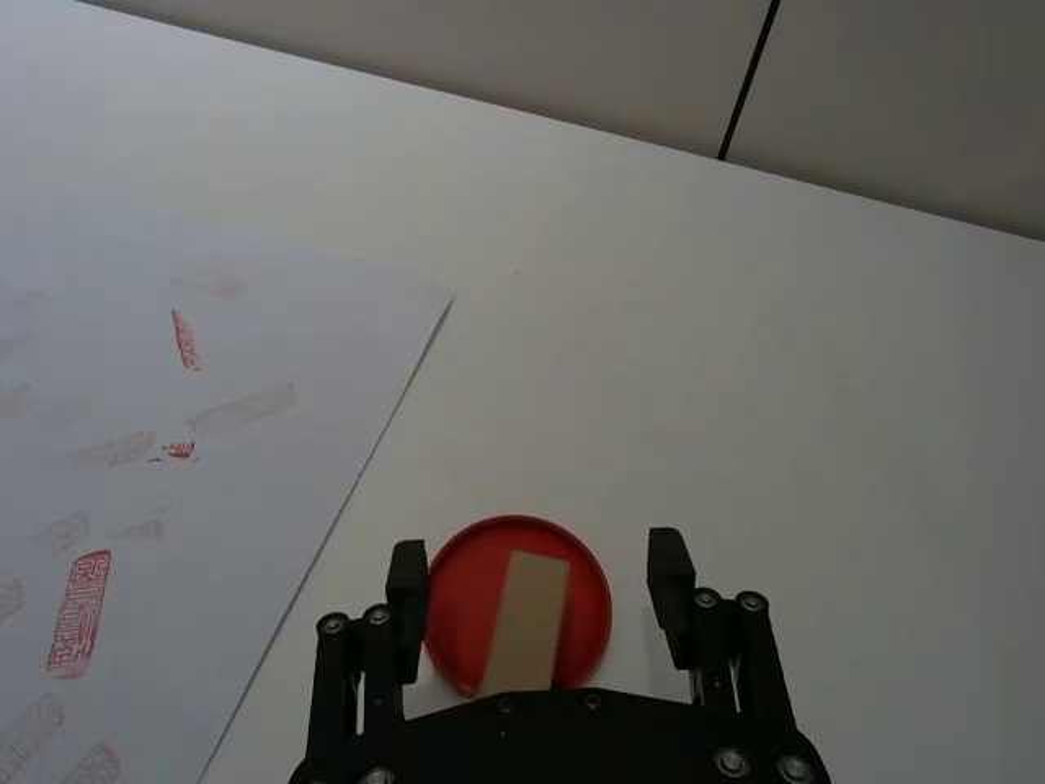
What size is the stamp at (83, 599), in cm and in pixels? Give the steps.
Actual span ~ 4.2 cm
Edges: (65, 679), (94, 553)
Span in pixels = sqrt((94 - 65)**2 + (679 - 553)**2) = 129 px
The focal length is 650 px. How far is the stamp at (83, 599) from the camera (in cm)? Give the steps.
Distance = focal length * actual span / span in pixels = 650 * 4.2 / 129 = 21.2 cm
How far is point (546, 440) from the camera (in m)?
0.27
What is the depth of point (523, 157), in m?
0.38
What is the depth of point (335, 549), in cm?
23.7
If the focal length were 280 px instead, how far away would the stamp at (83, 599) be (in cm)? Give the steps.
Distance = focal length * actual span / span in pixels = 280 * 4.2 / 129 = 9.1 cm
